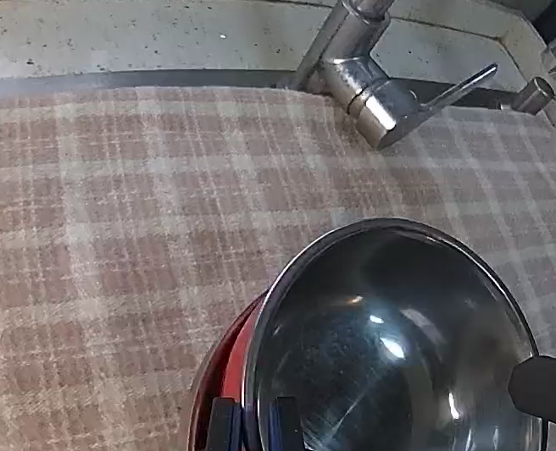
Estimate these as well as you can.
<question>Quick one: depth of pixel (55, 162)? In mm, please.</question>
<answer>257 millimeters, roughly.</answer>
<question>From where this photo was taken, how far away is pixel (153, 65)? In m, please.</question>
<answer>About 0.359 meters.</answer>
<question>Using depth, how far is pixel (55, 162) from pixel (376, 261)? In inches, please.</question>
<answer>The distance is about 7.1 inches.</answer>
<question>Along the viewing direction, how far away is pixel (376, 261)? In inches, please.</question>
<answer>It's about 6.5 inches away.</answer>
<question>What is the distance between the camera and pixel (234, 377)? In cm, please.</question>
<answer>Its depth is about 12.6 centimeters.</answer>
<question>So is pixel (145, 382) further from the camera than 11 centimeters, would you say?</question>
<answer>Yes.</answer>
